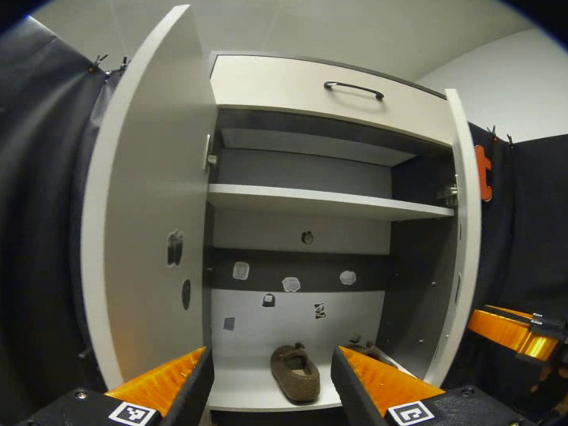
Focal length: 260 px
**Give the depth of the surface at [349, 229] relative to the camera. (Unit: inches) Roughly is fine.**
25 in

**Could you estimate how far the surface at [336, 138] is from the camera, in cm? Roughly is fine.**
49 cm

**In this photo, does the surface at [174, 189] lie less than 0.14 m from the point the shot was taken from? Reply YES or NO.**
NO

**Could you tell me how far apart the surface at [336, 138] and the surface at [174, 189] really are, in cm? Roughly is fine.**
37 cm

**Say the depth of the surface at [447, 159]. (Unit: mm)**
438 mm

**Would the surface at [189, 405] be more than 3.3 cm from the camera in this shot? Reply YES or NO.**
YES

